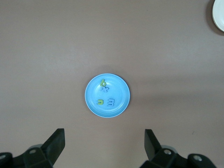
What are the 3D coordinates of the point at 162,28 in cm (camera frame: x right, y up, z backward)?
(21.8, 24.7, -58.9)

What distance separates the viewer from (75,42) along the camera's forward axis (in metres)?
0.60

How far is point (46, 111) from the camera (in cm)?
63.9

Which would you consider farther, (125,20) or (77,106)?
(77,106)

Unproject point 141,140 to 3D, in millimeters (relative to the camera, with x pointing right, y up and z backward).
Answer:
(135, -267, -651)

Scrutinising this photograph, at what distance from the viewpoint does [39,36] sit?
598mm

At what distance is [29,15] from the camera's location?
1.927 feet

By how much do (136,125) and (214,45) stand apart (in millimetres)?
501

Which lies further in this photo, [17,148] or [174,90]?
[17,148]

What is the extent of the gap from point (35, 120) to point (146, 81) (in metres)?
0.55

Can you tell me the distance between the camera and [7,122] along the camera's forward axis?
64.7 centimetres

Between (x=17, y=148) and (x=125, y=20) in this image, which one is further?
(x=17, y=148)

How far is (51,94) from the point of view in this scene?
0.63 m

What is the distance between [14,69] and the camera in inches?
24.26

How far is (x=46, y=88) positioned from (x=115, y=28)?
1.350 ft

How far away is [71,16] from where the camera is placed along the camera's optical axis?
23.08 inches

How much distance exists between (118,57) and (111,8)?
21.1 cm

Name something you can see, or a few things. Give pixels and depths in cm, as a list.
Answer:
- blue plate (119, 87): 61.6 cm
